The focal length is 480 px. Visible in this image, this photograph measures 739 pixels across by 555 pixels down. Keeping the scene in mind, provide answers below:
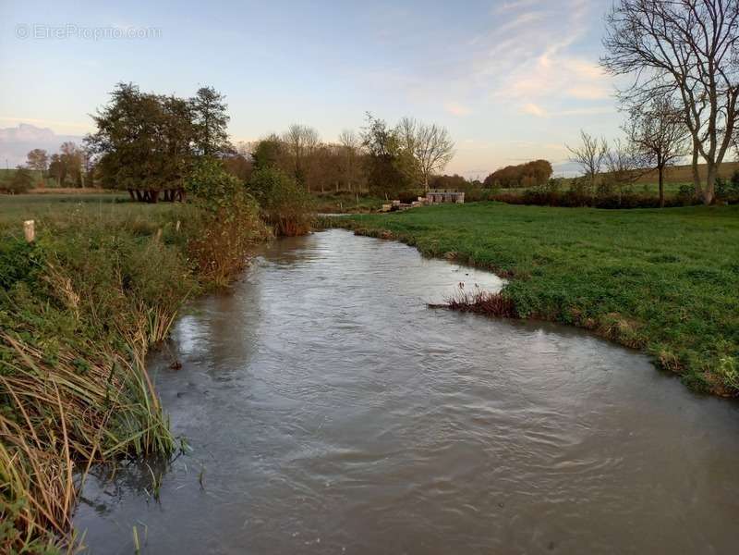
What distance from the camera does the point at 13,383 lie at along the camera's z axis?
4348 millimetres

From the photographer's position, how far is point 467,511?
4.28 meters

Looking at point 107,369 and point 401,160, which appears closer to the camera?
point 107,369

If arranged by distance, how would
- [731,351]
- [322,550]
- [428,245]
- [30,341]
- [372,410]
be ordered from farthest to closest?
[428,245]
[731,351]
[372,410]
[30,341]
[322,550]

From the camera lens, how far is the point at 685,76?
2686cm

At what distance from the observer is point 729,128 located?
2502 centimetres

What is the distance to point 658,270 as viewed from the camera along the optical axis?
450 inches

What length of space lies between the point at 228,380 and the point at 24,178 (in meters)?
57.5

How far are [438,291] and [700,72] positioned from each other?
24102mm

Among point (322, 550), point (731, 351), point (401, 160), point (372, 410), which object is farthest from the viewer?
point (401, 160)

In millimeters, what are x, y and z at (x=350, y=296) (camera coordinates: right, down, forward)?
(-495, 495, 12641)

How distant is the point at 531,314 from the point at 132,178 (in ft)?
122

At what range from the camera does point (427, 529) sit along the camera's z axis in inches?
160

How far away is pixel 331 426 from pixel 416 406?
1.19 m

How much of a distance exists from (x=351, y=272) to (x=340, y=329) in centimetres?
680

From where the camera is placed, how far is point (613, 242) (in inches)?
658

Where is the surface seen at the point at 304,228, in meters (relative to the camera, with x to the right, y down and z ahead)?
(-3.97, -3.01, 29.42)

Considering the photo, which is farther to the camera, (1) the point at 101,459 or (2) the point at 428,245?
(2) the point at 428,245

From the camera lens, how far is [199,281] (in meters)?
12.5

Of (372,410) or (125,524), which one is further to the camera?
(372,410)

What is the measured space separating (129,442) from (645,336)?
26.5ft

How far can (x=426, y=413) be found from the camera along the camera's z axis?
240 inches

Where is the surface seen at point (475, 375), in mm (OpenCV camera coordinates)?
(1608, 1482, 7348)
